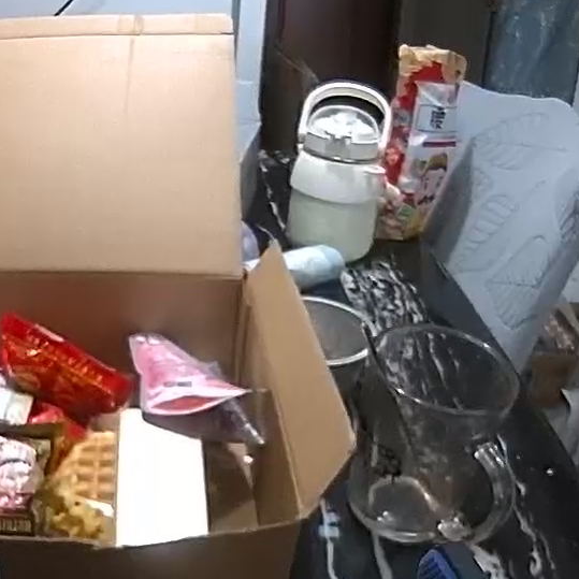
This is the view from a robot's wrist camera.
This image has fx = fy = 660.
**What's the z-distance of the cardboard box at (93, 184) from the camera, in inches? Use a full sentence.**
The camera is separated from the cardboard box at (93, 184) by 18.6 inches.

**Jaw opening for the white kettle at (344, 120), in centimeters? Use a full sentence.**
The true width of the white kettle at (344, 120) is 9.5 centimeters.

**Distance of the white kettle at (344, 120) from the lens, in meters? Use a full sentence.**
From the lens, the white kettle at (344, 120) is about 0.650 meters away.

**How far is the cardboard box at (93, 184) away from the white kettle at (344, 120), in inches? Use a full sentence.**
The straight-line distance between the cardboard box at (93, 184) and the white kettle at (344, 120) is 12.3 inches.

